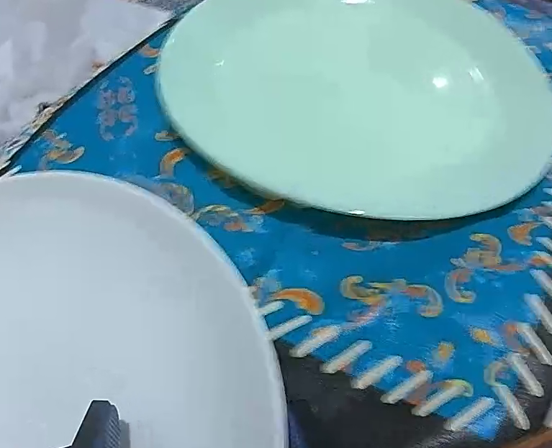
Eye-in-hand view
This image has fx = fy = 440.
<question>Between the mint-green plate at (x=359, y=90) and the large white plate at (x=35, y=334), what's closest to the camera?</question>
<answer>the large white plate</answer>
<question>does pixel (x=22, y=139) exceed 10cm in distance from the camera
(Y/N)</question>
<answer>Y</answer>
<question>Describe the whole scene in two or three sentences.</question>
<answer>Two round dishes, one pale green and one white, rest on a blue cloth with orange swirls and a dark, white-striped border. The white dish is at the lower left and runs out of the picture, with a dark gripper tip in front of it. Some white material shows in the upper left corner.</answer>
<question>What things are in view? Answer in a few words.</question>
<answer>Two plates, patterned cloth, white material, gripper tip</answer>
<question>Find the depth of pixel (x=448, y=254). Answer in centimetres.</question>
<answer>~13.9cm</answer>
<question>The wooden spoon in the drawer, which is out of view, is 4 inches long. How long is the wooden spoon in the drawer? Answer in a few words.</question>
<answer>4 inches</answer>
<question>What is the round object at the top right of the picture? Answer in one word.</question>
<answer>Plate</answer>
